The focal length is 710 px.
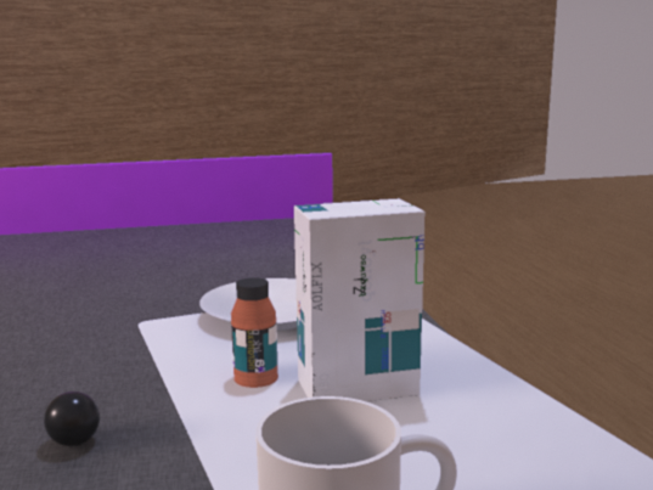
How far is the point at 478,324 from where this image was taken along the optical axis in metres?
2.564

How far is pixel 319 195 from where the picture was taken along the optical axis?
138.8cm

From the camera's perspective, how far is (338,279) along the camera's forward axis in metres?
0.589

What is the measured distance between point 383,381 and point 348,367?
0.036m

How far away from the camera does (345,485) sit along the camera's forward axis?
0.374 m

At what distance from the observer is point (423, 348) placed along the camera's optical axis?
2.434ft

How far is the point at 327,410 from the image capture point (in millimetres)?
451

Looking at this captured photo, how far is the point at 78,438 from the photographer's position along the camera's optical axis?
0.535 meters

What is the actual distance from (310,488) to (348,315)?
237 millimetres

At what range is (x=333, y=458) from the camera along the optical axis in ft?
1.505

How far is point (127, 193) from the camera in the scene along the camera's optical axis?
4.303ft

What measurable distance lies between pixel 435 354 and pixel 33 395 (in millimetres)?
392

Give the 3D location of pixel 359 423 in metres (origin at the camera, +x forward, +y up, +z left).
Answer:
(0.447, -0.113, -0.021)

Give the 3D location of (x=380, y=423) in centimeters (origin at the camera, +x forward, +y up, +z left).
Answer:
(43.5, -11.0, -3.3)

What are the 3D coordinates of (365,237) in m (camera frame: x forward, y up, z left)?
(0.587, 0.006, -0.032)
